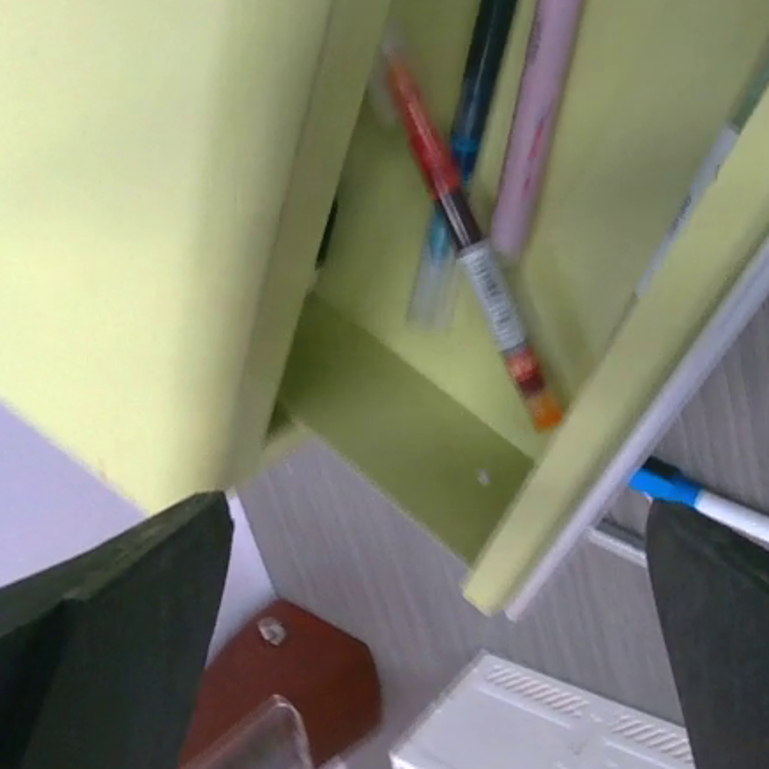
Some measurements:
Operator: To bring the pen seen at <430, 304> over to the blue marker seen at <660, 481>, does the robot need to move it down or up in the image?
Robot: down
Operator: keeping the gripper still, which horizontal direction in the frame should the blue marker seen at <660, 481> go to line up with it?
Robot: left
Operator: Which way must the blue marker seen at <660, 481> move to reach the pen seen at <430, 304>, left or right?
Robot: left
